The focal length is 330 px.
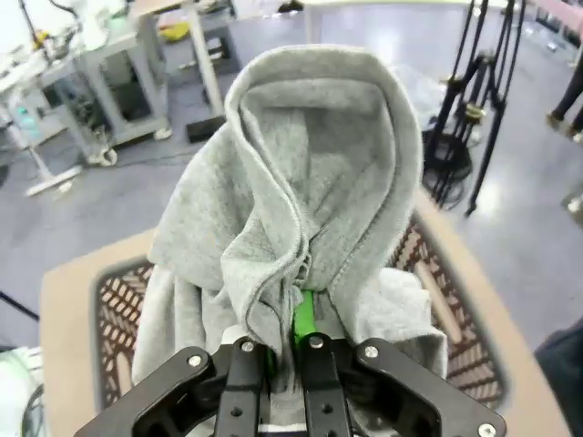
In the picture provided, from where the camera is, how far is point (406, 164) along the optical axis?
0.109 metres

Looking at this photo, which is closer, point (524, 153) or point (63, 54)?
point (63, 54)

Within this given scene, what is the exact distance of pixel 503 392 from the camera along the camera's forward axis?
0.185 metres

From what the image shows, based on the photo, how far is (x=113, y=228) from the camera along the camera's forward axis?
1.583 metres

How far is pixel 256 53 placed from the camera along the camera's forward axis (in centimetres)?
247.7

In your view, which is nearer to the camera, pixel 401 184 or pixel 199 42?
pixel 401 184

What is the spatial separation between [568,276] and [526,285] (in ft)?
0.942

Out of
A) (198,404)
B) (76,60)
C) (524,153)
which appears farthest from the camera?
(524,153)

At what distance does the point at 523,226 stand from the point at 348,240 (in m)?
1.685

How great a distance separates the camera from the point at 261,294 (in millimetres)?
109

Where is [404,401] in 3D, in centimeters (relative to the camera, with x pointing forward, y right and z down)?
(8.1, 3.2, 4.9)

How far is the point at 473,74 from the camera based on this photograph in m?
0.887

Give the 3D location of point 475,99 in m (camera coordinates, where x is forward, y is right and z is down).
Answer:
(0.882, 0.581, -0.407)

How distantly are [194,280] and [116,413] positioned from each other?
0.228 ft

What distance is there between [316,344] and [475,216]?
1605 millimetres

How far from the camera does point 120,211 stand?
1651 millimetres

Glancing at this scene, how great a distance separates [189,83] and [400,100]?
2.594m

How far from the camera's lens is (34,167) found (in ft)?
6.485

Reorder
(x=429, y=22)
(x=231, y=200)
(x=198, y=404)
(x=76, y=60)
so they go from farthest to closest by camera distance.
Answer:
(x=429, y=22) > (x=76, y=60) > (x=231, y=200) > (x=198, y=404)

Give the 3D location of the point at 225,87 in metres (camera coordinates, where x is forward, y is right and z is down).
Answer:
(2.206, -0.475, -1.007)

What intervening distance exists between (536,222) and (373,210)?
1.754 meters

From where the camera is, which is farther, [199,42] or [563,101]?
[563,101]

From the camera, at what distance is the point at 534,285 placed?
1.185 m
